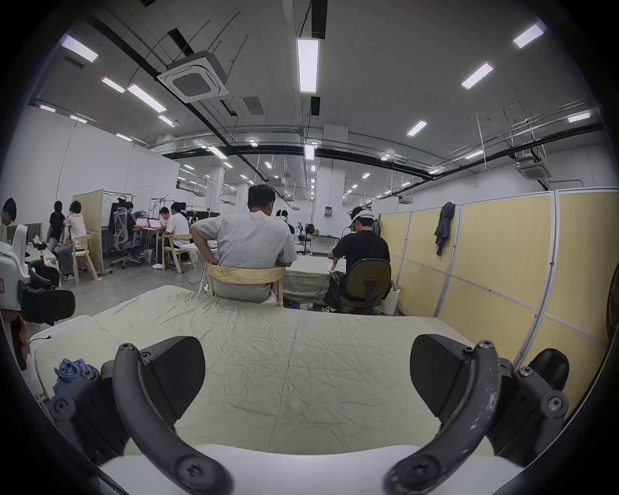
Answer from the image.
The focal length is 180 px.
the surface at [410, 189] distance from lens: 822.0 centimetres
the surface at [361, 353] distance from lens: 68.0 centimetres
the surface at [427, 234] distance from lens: 182.6 centimetres
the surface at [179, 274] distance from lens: 264.9 centimetres
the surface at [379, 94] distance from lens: 396.5 centimetres
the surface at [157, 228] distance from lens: 271.6 centimetres
